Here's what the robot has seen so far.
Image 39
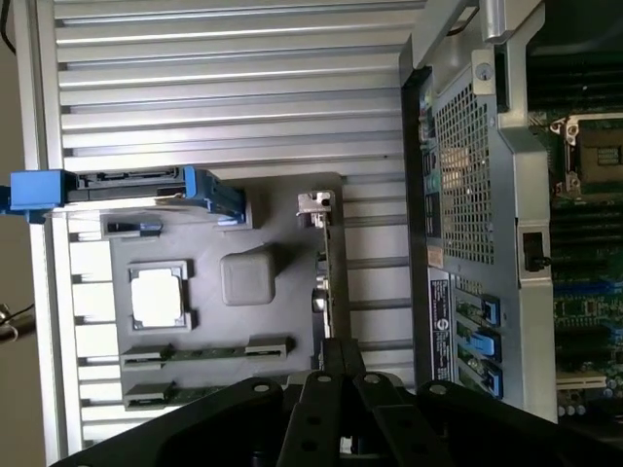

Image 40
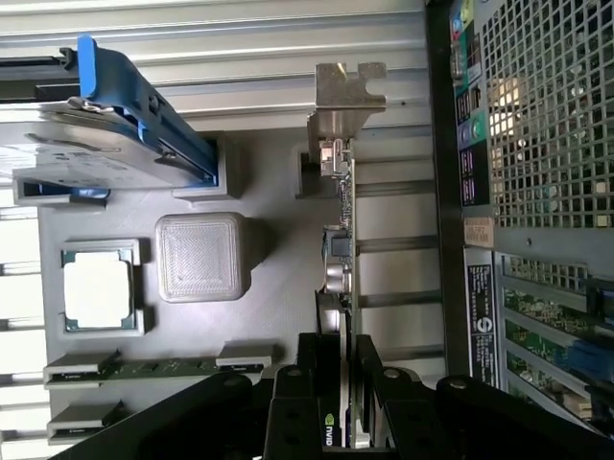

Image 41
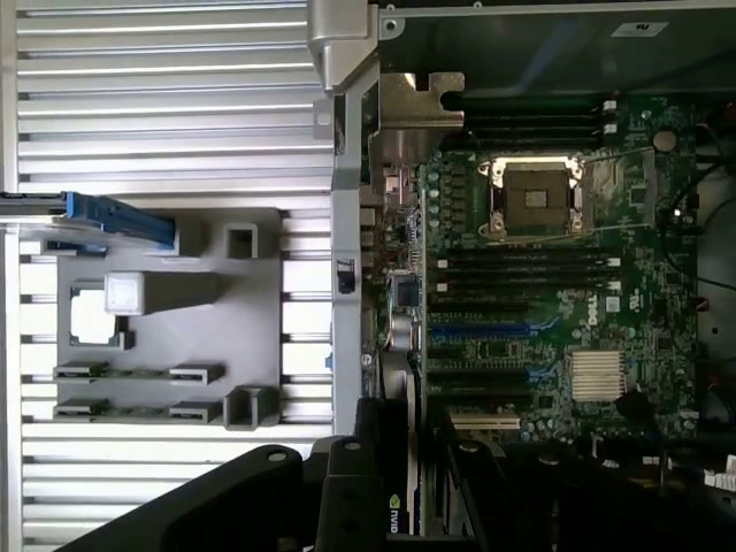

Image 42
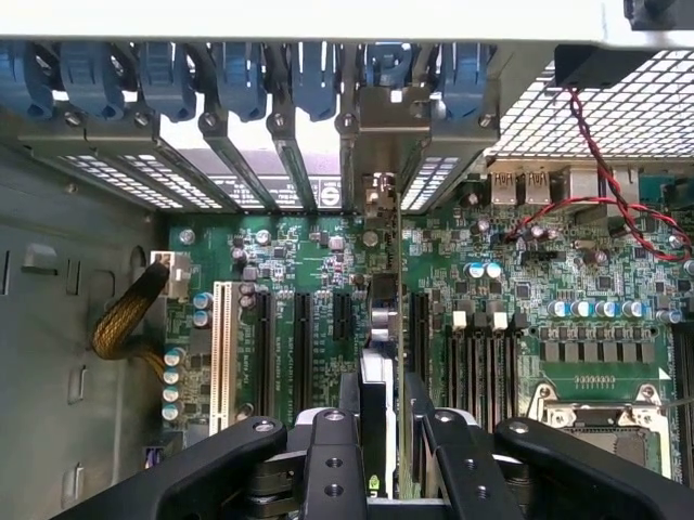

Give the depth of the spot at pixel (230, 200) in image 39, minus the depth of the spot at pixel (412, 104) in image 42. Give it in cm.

14.9

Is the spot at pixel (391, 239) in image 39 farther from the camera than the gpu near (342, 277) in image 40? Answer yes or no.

Yes

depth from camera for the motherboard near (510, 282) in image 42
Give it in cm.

23.1

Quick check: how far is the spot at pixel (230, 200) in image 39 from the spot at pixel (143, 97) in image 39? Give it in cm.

16.7

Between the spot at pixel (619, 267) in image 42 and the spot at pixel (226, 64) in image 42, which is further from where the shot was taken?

spot at pixel (619, 267) in image 42

